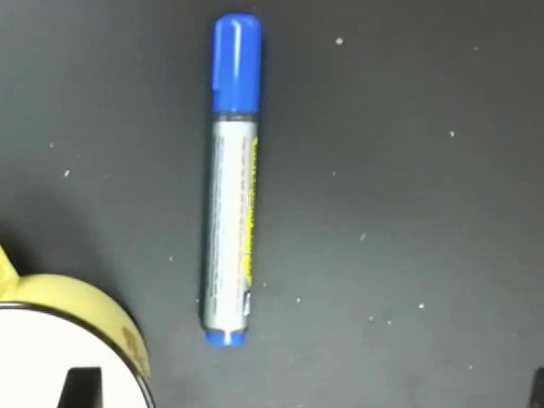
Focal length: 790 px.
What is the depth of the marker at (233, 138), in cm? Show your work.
Real span ~ 12.9 cm
Edge pixels: (224, 346), (239, 14)
Apparent span = sqrt((239 - 224)**2 + (346 - 14)**2) = 332 px
Depth = focal length * real span / apparent span = 790 * 12.9 / 332 = 30.7 cm
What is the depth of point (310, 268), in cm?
33.2
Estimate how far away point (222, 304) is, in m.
0.318
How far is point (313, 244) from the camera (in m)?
0.330
